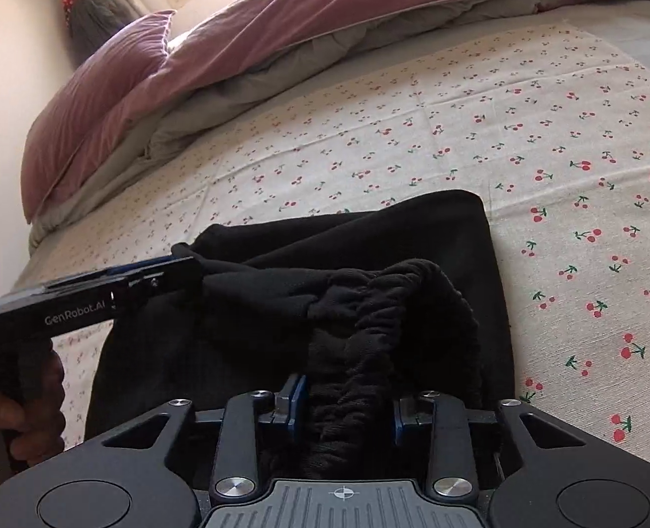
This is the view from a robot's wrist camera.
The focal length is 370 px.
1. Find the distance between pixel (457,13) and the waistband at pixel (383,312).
64.6 cm
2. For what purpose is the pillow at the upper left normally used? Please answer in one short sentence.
It is normally used to support the head while a person is resting or sleeping.
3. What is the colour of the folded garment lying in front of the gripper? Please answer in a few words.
The garment is black.
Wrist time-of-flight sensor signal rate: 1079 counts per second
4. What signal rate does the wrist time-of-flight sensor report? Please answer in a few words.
1079 counts per second.
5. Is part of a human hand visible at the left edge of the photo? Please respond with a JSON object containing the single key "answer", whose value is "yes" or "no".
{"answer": "yes"}
